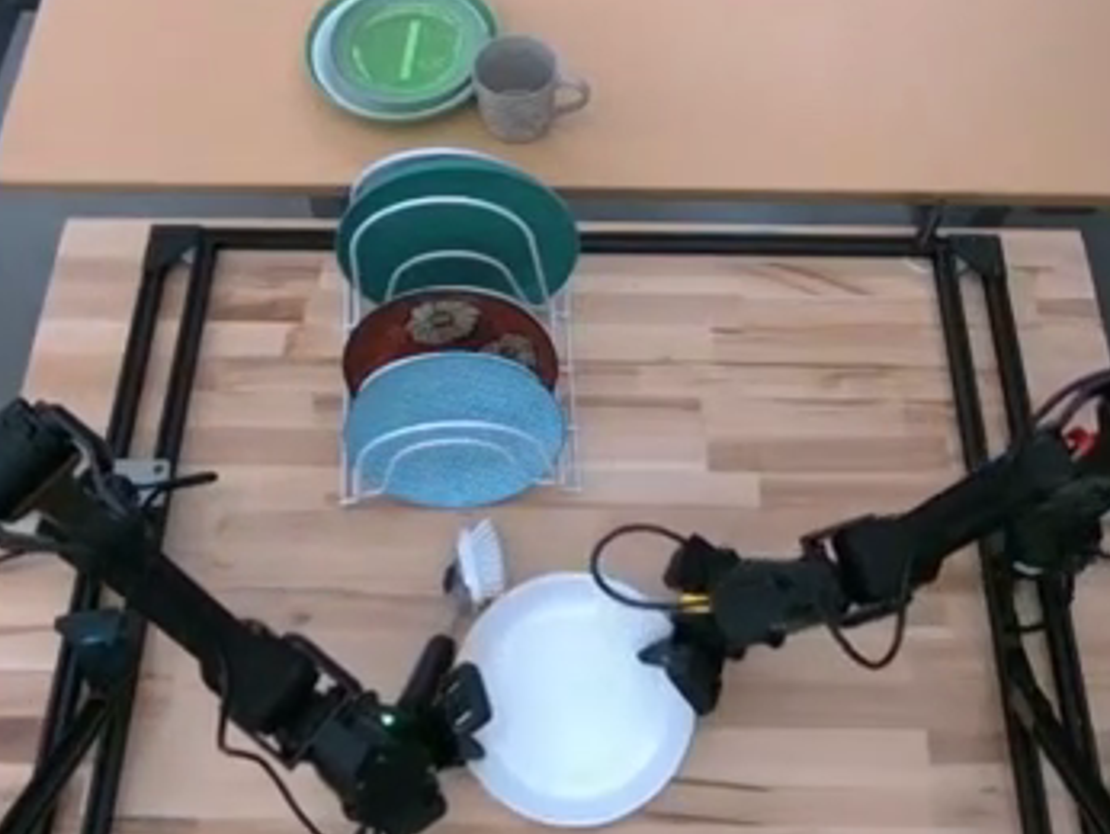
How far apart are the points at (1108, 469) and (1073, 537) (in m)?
0.140
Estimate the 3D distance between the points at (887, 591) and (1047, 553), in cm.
18.3
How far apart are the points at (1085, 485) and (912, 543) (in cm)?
14.7
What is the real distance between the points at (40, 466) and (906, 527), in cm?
63.2
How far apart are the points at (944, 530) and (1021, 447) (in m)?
0.095
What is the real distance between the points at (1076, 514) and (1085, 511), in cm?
2.0
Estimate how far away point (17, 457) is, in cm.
67.3
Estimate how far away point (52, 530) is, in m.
0.893
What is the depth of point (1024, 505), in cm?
71.1
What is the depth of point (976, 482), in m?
0.744
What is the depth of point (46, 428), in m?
0.692
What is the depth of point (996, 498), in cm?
73.1
